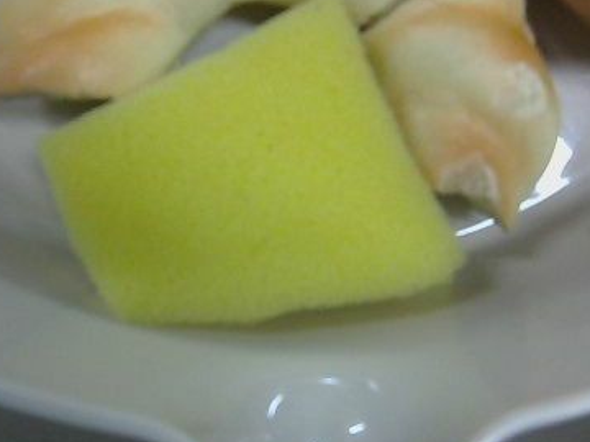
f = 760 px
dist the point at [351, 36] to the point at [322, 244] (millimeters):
37
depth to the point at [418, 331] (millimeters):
145
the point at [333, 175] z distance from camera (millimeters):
139
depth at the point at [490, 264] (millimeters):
160
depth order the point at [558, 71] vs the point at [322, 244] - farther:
point at [558, 71]
